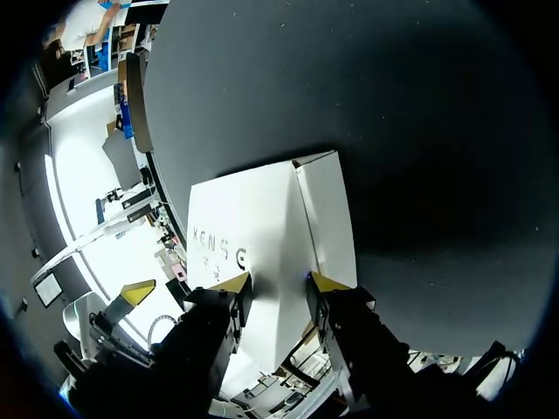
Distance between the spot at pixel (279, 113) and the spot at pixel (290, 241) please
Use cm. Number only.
9.7

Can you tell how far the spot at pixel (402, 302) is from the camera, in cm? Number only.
11.7

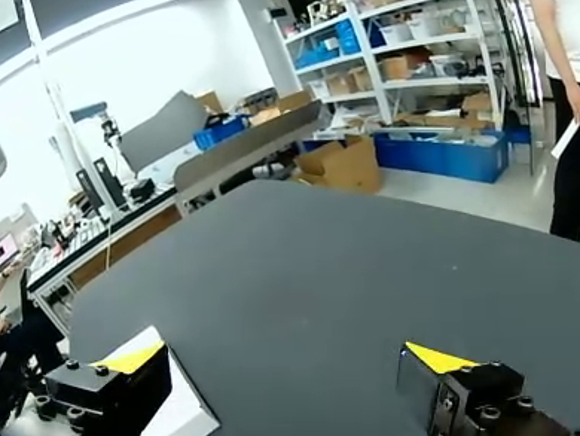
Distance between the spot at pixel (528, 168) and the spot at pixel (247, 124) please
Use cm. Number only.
231.7

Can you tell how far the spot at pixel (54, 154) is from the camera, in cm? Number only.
254.6

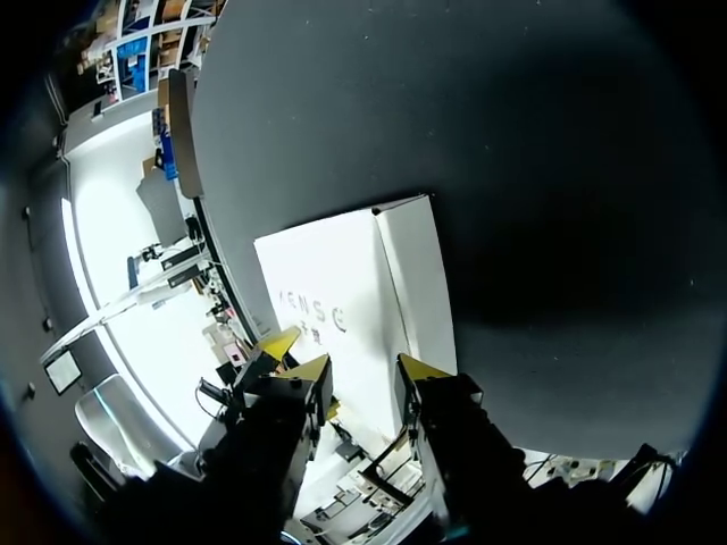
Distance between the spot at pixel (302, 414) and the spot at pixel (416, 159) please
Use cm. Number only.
12.7

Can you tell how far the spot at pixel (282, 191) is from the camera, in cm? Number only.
23.0

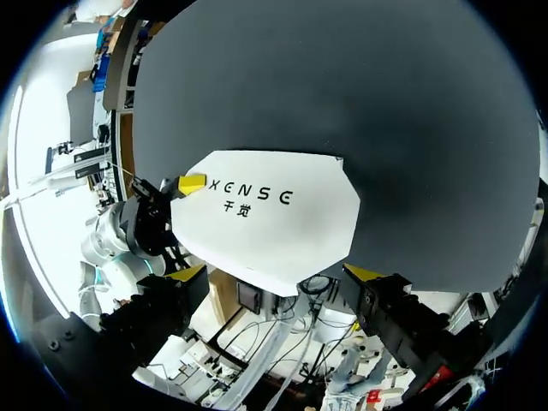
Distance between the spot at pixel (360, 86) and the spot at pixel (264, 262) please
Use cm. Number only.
24.1

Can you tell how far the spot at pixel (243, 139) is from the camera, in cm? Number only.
28.2

